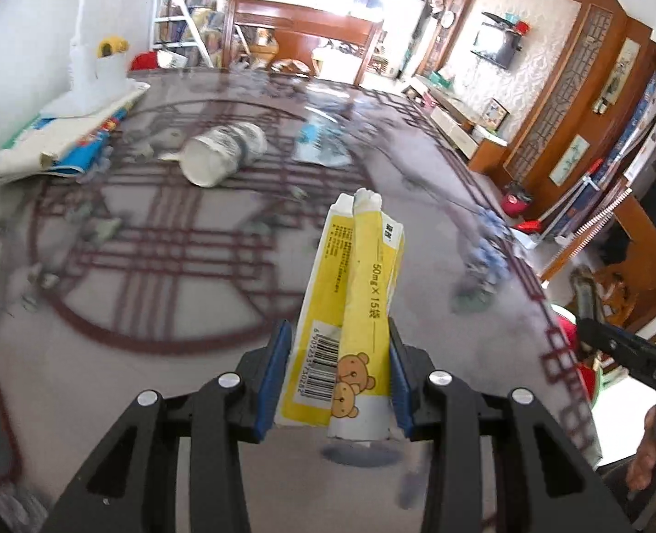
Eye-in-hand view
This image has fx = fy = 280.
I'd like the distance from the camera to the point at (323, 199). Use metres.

0.297 m

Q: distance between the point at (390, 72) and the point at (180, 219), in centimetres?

509.9 cm

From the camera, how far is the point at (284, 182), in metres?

0.299 m

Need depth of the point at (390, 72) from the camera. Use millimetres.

3943 mm

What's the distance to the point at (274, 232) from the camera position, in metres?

0.253 m

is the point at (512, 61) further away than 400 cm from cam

nope

